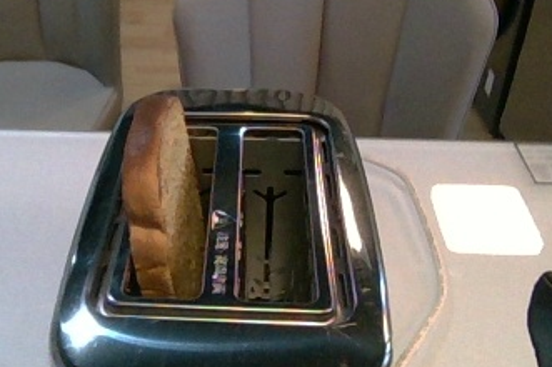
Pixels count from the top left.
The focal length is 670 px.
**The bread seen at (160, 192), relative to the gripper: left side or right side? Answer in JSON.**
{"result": "left"}

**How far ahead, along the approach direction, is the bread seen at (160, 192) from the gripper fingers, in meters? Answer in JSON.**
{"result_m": 0.194}

